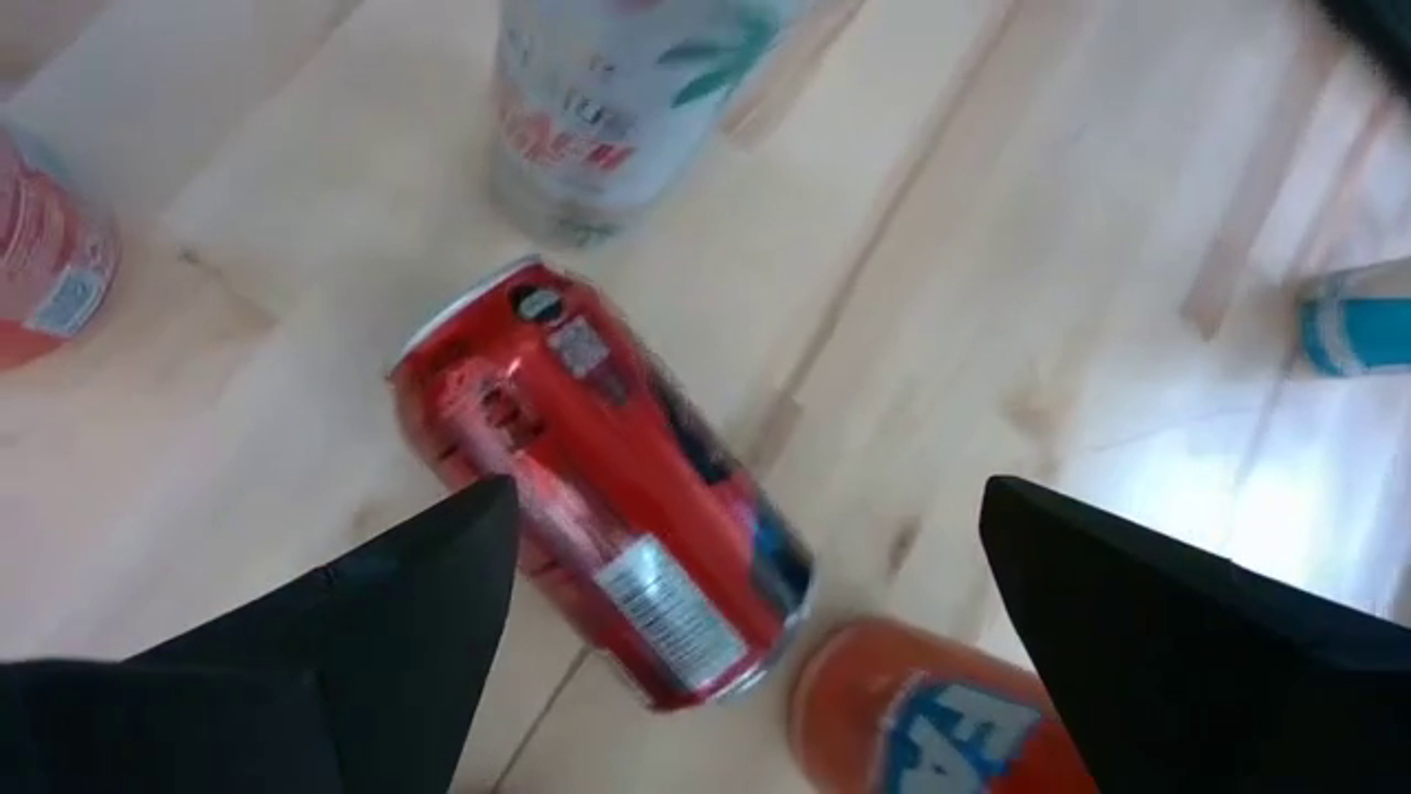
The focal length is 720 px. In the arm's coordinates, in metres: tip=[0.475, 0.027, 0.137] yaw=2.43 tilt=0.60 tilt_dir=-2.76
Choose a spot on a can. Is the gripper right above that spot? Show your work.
Can: pixel (664, 552)
Where the gripper would land: (679, 513)
Gap right in the image: about -0.003 m
Gap up in the image: about -0.009 m
Image right, in the arm's axes = (cos(yaw), sin(yaw)) = (cos(2.43), sin(2.43)) = (-0.757, 0.653)
Image up, in the arm's axes = (-sin(yaw), cos(yaw)) = (-0.653, -0.757)
Move = gap right * image right + gap up * image up = -0.003 * (-0.757, 0.653) + (-0.009) * (-0.653, -0.757) = (0.008, 0.005) m
New position = tip + move = (0.475, 0.027) + (0.008, 0.005) = (0.483, 0.032) m
Distance to move = sqrt(0.008^2 + 0.005^2) = 0.009 m
Lined up (within 0.02 m)? 0.009 < 0.02, so yes
